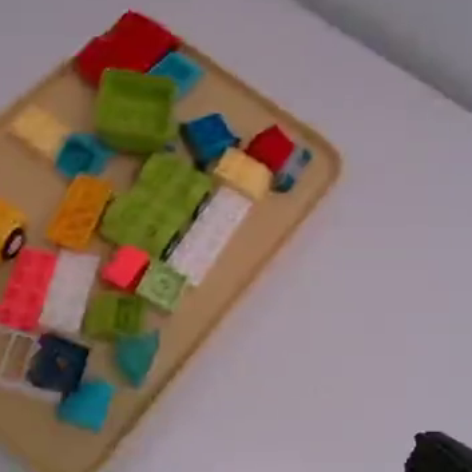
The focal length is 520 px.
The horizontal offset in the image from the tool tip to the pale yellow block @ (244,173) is 7.0 centimetres right.
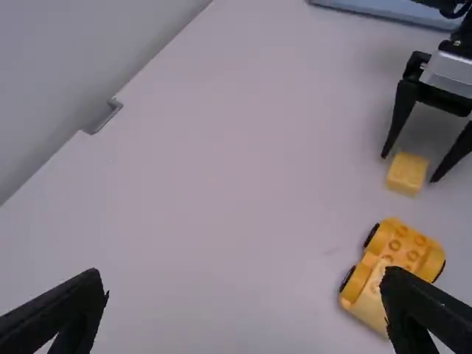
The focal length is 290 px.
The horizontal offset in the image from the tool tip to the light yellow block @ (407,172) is 17.0 centimetres right.
